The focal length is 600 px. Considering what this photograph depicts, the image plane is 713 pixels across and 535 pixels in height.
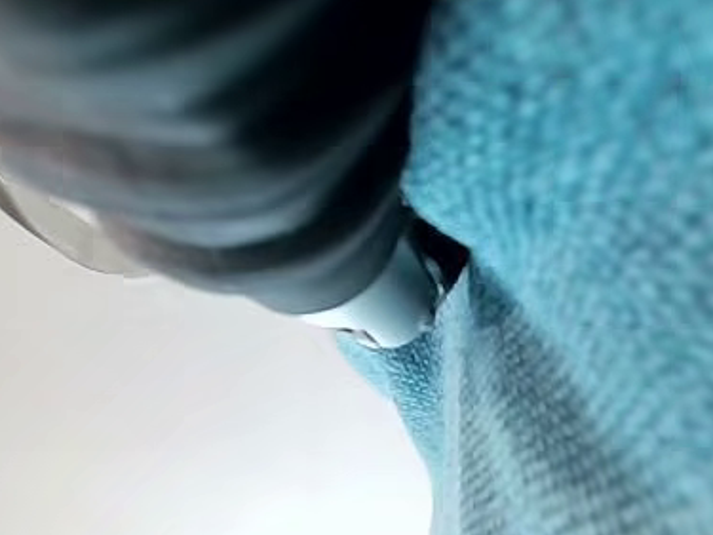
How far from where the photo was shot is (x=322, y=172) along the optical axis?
0.07 metres

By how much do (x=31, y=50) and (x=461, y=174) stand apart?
1.72 inches

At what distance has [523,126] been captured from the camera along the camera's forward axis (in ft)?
0.20

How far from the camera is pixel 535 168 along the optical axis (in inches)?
2.50

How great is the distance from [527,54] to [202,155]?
0.03m

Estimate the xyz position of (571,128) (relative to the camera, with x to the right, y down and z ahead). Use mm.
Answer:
(21, -13, 57)

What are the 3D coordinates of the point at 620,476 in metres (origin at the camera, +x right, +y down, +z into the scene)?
(0.029, 0.023, 0.063)

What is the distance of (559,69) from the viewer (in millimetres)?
56

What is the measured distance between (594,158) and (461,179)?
0.062ft

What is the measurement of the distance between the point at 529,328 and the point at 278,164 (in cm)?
4.1

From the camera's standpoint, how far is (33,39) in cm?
5.0

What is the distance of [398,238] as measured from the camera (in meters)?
0.09

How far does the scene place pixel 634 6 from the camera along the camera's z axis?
0.05 metres

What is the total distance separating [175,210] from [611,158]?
46mm

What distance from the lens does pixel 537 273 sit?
0.243 ft

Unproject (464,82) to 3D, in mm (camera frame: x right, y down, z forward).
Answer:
(11, -19, 63)

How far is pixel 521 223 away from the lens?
2.79 inches
